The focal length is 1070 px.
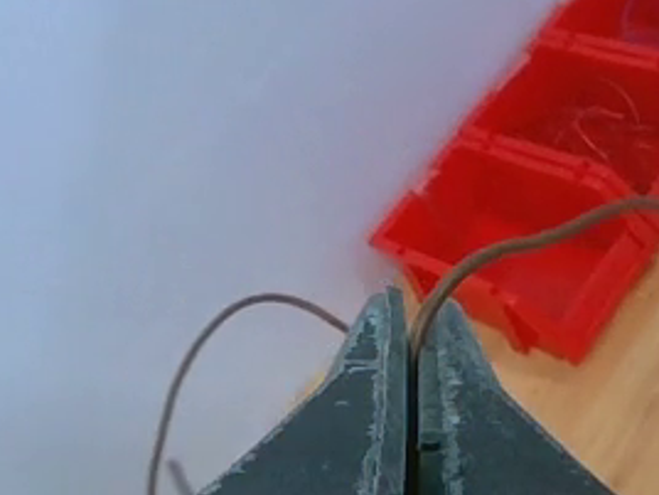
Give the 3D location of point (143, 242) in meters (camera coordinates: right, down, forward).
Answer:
(-0.119, -0.004, 0.708)

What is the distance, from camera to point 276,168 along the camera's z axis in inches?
30.03

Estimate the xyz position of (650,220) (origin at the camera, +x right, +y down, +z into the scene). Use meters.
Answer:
(0.236, -0.020, 0.765)

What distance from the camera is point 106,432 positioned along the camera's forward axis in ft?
2.42

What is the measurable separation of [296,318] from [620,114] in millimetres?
317

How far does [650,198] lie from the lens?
767mm

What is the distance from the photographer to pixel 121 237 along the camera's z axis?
69.5cm

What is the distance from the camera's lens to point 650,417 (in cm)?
71.2

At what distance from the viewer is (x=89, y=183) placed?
26.29 inches

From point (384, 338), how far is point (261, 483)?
40 mm

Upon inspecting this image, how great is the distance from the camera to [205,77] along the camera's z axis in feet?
2.29

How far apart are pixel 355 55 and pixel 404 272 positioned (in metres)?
0.17

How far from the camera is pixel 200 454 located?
2.603 ft

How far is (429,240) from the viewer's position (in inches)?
33.24

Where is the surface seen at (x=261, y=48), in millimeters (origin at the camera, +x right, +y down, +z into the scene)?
(-44, -135, 719)

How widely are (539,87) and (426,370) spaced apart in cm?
80.4
